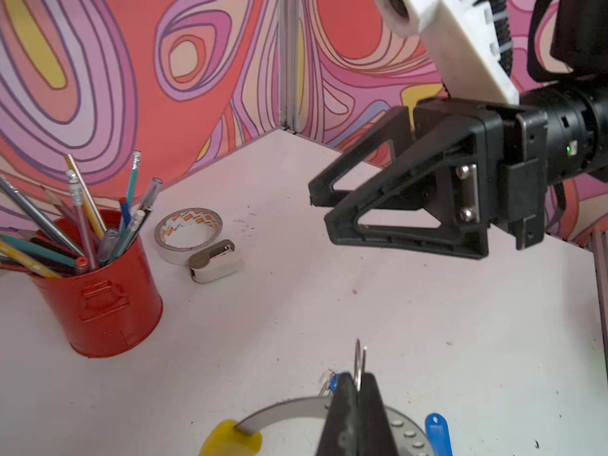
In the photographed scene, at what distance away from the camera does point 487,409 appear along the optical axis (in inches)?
13.55

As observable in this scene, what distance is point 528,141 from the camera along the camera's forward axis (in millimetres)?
131

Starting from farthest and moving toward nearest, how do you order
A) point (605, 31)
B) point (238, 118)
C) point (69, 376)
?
point (238, 118) → point (69, 376) → point (605, 31)

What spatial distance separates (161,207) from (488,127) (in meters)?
0.555

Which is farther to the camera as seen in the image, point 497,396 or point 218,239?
point 218,239

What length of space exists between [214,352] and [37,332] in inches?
7.71

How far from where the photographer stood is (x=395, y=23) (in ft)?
0.514

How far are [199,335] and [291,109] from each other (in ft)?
1.985

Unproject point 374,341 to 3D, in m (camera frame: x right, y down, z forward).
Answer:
(0.089, 0.128, 0.405)

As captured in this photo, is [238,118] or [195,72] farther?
[238,118]

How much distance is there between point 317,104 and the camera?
2.687ft

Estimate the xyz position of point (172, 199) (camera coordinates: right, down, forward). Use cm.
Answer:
(-21.8, -4.8, 60.7)

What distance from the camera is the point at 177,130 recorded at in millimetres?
647

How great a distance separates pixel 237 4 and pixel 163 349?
0.579 meters

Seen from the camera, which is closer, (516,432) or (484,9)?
(484,9)

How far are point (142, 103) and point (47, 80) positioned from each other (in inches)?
4.90

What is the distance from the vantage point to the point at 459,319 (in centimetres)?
42.4

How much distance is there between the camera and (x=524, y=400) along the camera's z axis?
0.350m

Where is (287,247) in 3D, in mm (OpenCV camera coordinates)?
(-21, 26, 522)

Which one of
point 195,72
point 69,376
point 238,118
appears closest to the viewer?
point 69,376

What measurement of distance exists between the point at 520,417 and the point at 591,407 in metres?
0.091

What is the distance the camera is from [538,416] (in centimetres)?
33.8

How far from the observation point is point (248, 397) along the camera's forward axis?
36.3 cm
